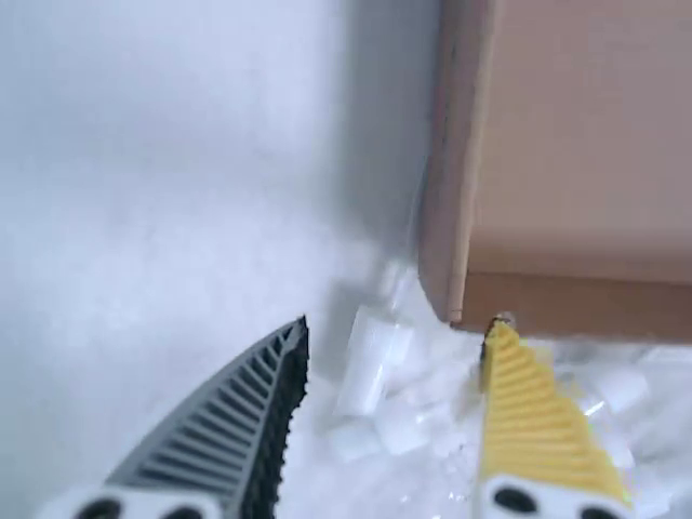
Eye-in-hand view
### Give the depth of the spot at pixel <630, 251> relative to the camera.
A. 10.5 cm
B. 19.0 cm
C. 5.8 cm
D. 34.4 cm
B. 19.0 cm

